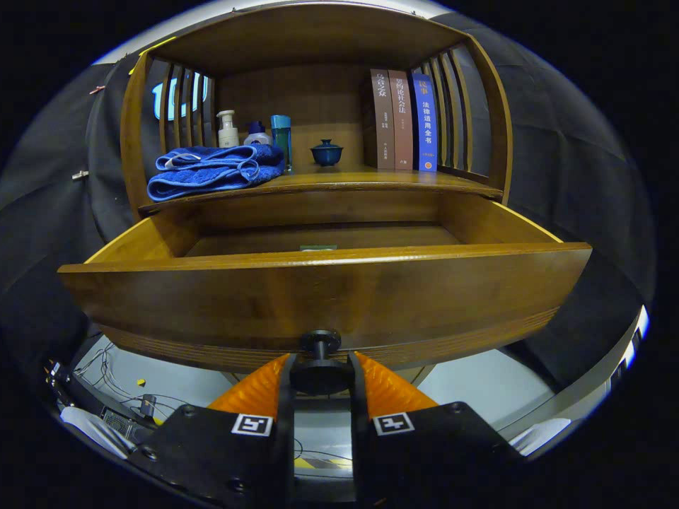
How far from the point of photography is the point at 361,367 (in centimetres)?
11.3

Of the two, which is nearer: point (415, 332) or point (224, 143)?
point (415, 332)

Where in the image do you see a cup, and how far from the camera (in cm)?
(326,153), 43.2 cm

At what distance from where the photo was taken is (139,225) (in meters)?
0.22

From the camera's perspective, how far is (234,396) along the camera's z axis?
0.08 metres

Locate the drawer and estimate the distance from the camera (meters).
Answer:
(320,296), 0.123 meters

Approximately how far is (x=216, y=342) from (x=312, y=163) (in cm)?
53.1

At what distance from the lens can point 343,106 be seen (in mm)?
471

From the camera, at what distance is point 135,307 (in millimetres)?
120

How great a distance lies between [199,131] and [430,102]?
0.49 metres

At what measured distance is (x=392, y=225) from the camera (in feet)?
1.33

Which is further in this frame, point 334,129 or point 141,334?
point 334,129

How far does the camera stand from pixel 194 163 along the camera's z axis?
0.813 ft

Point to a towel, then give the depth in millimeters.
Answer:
(212,171), 240 millimeters

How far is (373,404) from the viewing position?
0.08m

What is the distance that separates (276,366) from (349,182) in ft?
0.73

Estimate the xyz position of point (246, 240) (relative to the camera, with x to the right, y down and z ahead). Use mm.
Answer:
(-156, -29, 368)

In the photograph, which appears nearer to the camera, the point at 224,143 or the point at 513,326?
the point at 513,326

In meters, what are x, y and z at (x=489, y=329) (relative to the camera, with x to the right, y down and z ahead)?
(0.123, 0.067, 0.150)

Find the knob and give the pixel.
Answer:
(321, 360)

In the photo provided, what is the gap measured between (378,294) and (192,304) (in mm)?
114
